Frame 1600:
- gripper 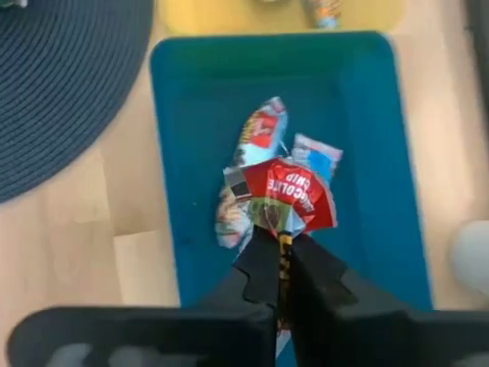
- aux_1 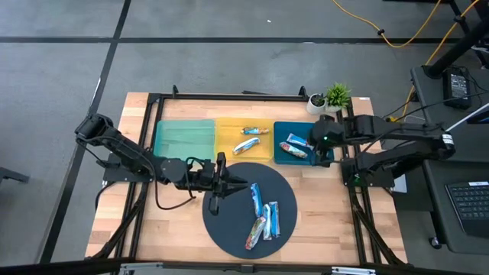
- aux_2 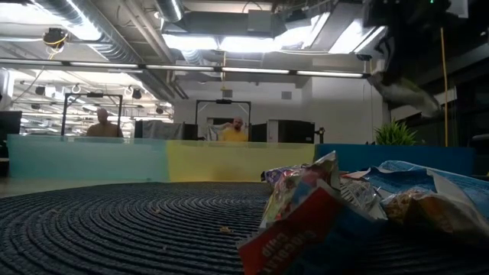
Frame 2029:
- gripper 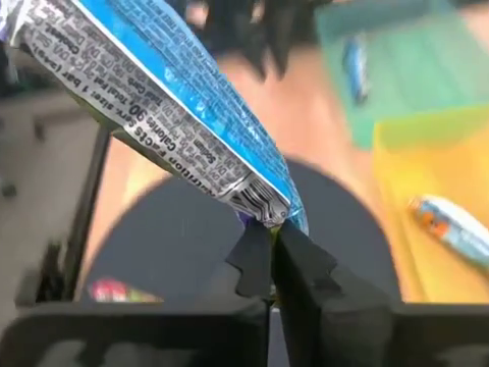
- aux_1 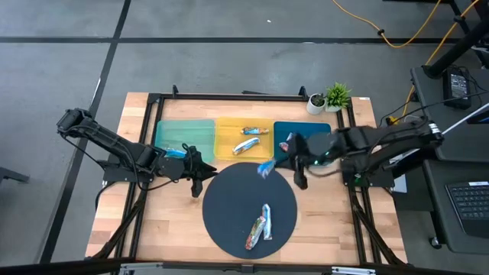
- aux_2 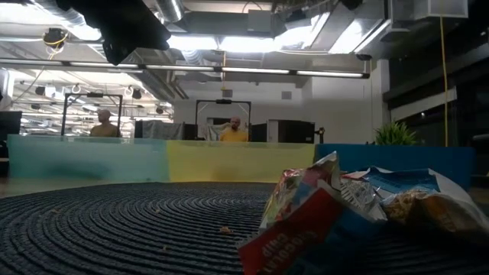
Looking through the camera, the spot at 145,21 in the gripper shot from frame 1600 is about 11.1 inches away.
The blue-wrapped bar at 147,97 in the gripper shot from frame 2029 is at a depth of 3.2 inches.
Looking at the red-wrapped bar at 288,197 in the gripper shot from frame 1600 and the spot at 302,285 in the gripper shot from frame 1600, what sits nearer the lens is the spot at 302,285 in the gripper shot from frame 1600.
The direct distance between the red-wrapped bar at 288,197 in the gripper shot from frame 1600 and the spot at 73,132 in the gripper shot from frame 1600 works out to 9.2 inches.
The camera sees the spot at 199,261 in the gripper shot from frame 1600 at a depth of 11.0 inches.
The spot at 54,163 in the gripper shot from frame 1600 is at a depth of 10.2 inches.
